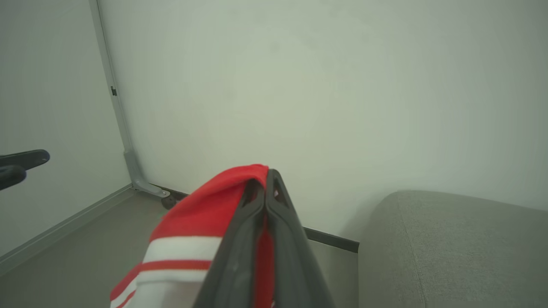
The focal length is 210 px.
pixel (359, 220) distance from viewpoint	68.1 centimetres
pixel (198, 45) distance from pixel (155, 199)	70.0 centimetres
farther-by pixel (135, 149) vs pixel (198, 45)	30.8 centimetres
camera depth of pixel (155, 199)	96.8 centimetres
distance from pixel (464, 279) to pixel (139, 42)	102.6 centimetres
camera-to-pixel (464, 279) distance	27.9 centimetres
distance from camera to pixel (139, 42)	69.2 centimetres
